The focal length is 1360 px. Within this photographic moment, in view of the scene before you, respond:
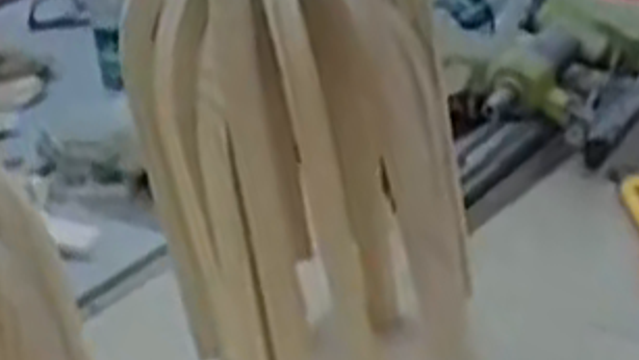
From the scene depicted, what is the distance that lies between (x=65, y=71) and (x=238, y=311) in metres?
0.689

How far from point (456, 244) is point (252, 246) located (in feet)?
0.413

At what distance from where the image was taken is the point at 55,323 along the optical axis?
0.463 meters

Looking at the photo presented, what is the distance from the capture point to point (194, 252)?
0.705 meters

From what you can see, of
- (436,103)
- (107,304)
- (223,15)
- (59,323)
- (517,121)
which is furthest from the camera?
(517,121)

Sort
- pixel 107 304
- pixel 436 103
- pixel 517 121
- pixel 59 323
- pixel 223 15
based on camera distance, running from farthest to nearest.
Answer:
1. pixel 517 121
2. pixel 107 304
3. pixel 436 103
4. pixel 223 15
5. pixel 59 323

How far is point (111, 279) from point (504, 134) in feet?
1.014

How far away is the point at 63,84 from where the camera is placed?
1.309 meters

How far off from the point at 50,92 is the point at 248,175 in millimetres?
716

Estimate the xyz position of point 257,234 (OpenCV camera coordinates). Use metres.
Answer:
(-0.030, 0.026, 0.655)

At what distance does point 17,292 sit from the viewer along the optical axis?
1.457 feet

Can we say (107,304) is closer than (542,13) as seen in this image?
Yes

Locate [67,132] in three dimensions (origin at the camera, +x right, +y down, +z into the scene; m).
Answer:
(-0.221, -0.042, 1.187)

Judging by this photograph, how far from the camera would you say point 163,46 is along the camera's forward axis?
65.6cm

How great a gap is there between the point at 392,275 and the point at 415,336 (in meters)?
0.035

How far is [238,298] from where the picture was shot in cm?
68.3

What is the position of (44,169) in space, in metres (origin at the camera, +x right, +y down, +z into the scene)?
(-0.223, -0.008, 1.102)

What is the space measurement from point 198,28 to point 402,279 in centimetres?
17.0

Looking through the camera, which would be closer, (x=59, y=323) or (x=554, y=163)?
(x=59, y=323)

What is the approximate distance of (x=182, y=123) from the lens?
66.1 cm

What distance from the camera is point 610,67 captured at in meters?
1.057

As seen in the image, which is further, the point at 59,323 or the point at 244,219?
the point at 244,219

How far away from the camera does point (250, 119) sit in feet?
2.109
